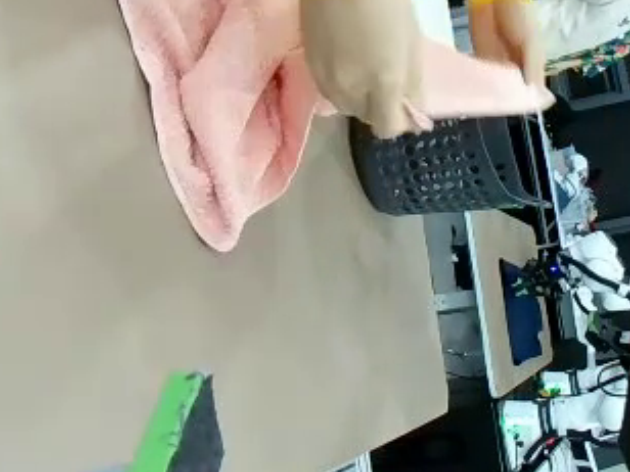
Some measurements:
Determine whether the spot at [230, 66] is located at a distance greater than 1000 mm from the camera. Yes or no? No
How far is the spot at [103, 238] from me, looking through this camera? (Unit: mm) Somewhere near 547 mm.
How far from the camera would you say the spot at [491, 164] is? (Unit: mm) About 976 mm from the camera.
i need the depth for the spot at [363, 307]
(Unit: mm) Its depth is about 972 mm.
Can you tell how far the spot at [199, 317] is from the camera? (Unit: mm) Roughly 644 mm.
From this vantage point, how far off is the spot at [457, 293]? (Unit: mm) 2075 mm, roughly.
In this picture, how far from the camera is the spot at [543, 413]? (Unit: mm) 2178 mm, roughly.
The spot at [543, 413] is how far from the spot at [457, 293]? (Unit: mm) Best guess: 501 mm.
